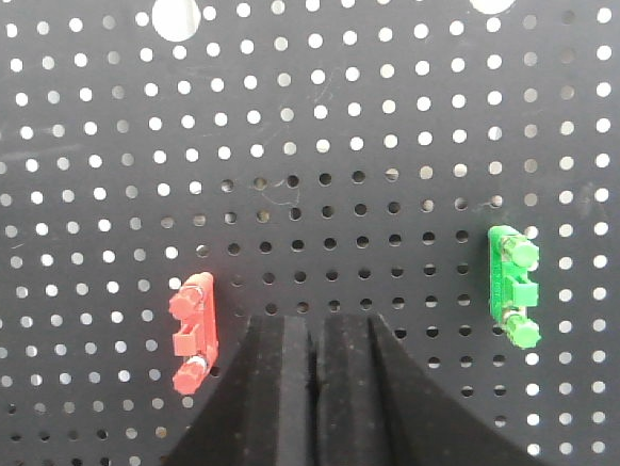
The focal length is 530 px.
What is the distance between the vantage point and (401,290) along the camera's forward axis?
0.266m

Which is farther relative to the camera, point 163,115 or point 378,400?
point 163,115

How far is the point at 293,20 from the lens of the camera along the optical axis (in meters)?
0.244

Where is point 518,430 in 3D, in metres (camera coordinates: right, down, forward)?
(0.106, 0.100, 0.274)

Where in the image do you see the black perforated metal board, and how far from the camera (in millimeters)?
(400, 189), 256 millimeters

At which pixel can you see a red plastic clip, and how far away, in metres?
(193, 335), 0.238 metres

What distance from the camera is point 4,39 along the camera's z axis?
255 millimetres

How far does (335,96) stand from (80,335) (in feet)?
0.590

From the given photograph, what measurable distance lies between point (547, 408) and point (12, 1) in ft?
1.085

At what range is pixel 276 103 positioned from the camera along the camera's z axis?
25.3 centimetres

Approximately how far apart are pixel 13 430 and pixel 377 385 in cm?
27.9

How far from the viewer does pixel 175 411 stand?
11.18 inches

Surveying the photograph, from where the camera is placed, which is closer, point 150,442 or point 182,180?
point 182,180

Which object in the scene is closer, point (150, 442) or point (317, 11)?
point (317, 11)

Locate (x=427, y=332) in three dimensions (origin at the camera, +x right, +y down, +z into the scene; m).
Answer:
(0.060, 0.051, 0.272)

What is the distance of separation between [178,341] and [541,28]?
0.712 ft

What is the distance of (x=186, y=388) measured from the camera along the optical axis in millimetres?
234

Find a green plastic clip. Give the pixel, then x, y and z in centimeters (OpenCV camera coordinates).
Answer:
[515,287], at (9.0, 2.4, 23.2)

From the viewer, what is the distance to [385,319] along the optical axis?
0.269 meters

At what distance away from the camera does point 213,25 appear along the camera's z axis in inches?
9.72
